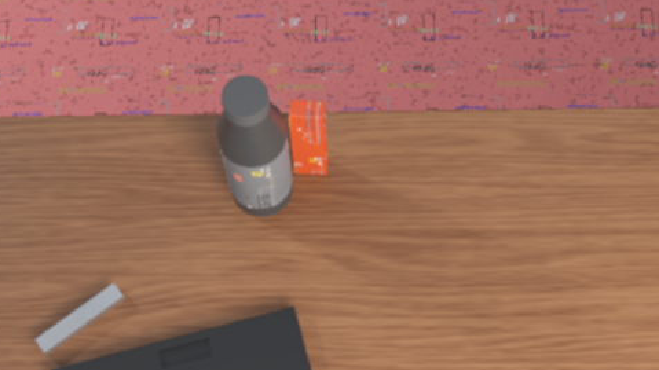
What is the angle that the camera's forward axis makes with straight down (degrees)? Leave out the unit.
25

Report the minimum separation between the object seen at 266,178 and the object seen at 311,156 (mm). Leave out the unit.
4

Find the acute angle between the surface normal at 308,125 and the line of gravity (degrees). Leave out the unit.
90

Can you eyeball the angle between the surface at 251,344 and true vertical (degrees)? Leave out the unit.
90

